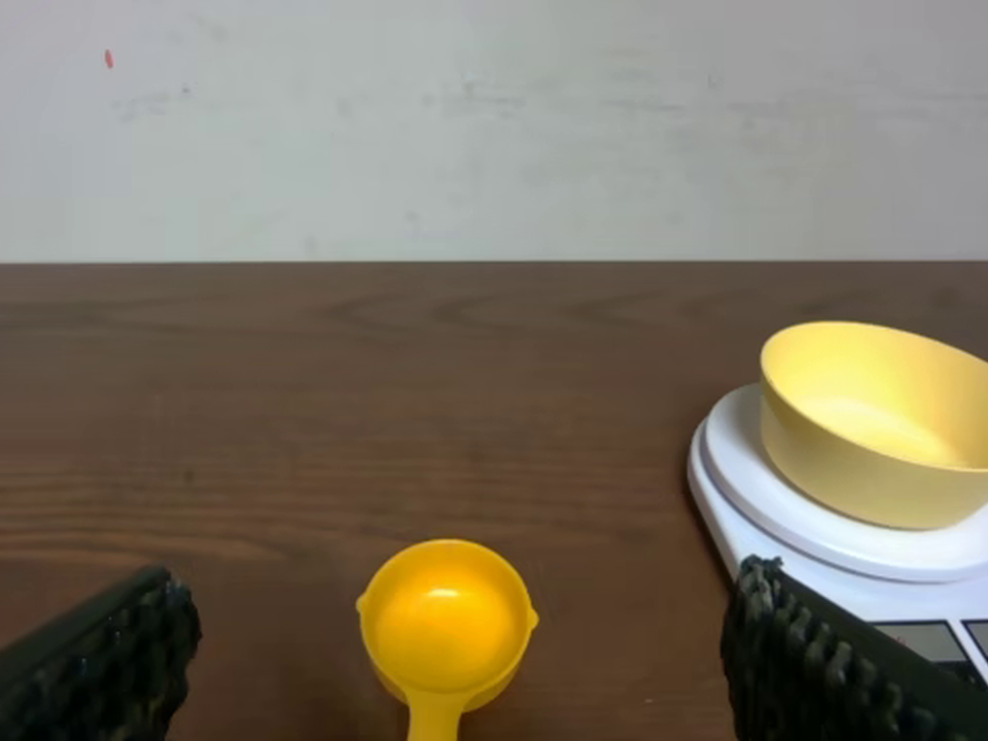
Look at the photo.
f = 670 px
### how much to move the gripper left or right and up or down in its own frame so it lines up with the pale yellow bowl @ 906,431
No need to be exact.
To line the gripper up with the pale yellow bowl @ 906,431 in its own frame, it should move 22 cm to the right and 10 cm down.

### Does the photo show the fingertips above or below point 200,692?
In the photo, the fingertips are above point 200,692.

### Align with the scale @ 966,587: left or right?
Right, as far as I can tell.

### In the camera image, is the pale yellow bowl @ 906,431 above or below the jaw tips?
The pale yellow bowl @ 906,431 appears above the jaw tips in the camera image.

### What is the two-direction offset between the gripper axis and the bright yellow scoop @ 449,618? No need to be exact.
You'd move 1 cm to the left and 14 cm down.

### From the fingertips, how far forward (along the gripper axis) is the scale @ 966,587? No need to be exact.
14 cm in the pointing direction.

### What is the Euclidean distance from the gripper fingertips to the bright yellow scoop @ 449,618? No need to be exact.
It measures 19 cm.

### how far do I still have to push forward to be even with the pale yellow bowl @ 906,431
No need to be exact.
It's 22 cm.

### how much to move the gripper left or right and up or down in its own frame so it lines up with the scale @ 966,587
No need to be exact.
The sideways and vertical offset from the gripper's axis to the scale @ 966,587 is 21 cm to the right and 13 cm down.

